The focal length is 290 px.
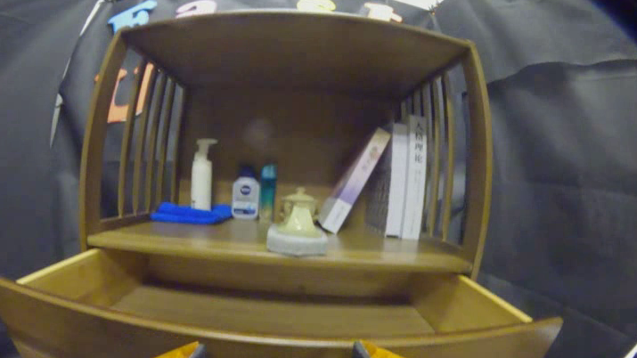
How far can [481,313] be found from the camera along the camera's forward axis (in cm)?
24.5

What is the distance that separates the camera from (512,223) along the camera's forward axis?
0.80 meters

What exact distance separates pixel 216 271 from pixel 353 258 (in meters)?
0.24

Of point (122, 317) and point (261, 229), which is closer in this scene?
point (122, 317)

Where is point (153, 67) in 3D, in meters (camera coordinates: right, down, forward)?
(-0.313, -0.282, 0.468)

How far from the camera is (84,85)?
0.82 metres

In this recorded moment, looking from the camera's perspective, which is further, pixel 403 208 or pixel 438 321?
pixel 403 208

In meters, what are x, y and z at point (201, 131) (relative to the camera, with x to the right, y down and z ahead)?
(-0.277, -0.144, 0.655)

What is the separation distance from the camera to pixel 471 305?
269 mm

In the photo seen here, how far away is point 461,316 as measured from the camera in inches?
10.98

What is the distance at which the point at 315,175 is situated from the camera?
2.187 feet

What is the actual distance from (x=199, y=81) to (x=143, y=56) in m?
0.18

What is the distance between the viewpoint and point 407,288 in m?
0.45

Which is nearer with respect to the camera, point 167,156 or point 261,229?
point 261,229

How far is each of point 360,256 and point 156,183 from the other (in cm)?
45.0

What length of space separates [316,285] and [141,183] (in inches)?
15.28

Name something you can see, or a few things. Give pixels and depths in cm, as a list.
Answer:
- blue cloth (190, 214): 50.2 cm
- small pale teapot (298, 213): 34.8 cm
- slim teal bottle (267, 189): 63.1 cm
- white pump bottle (202, 174): 57.4 cm
- drawer (278, 346): 13.3 cm

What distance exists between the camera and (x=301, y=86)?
648 mm
